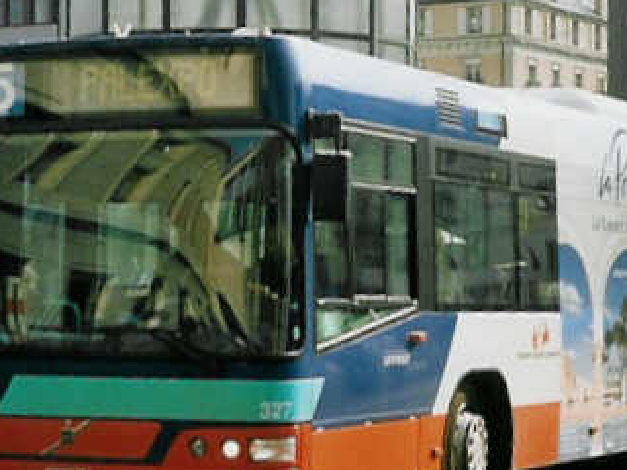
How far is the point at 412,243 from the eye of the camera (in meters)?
12.4

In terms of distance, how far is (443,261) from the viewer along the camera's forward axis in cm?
1274

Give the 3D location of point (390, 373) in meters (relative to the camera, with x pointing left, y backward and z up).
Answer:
(-0.43, -11.92, -0.76)

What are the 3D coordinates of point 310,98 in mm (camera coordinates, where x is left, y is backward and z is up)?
(15, -11194, 708)

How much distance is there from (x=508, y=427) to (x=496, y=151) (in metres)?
1.74

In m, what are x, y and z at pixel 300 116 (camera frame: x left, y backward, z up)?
(0.07, -11.08, 0.61)

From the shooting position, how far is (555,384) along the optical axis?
1429 cm

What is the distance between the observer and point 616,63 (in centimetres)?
2056

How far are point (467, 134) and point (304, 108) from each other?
7.52ft

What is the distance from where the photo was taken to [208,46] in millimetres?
11117

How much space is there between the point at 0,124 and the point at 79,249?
922mm

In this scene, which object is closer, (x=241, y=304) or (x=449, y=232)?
(x=241, y=304)

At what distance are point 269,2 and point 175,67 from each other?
17787 millimetres

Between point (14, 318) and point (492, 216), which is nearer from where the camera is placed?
point (14, 318)

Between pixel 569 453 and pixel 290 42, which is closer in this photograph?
pixel 290 42

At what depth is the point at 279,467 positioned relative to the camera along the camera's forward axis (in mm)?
10742

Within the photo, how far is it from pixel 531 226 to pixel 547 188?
1.28 feet

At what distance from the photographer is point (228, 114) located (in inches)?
434

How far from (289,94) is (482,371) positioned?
9.47 ft

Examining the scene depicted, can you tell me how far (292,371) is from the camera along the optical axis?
1082 cm

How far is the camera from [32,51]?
11511mm
